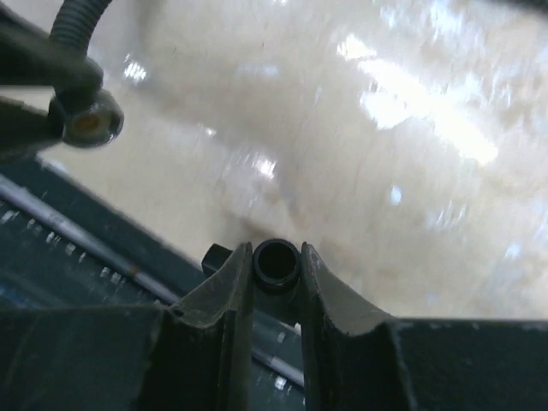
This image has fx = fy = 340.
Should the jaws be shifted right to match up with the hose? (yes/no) No.
